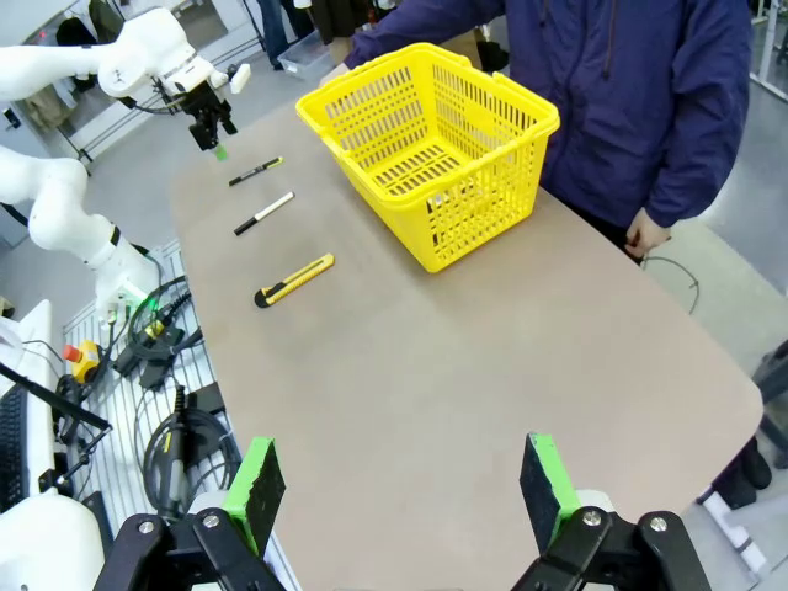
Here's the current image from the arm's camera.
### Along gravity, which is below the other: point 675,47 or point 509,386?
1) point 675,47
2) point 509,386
2

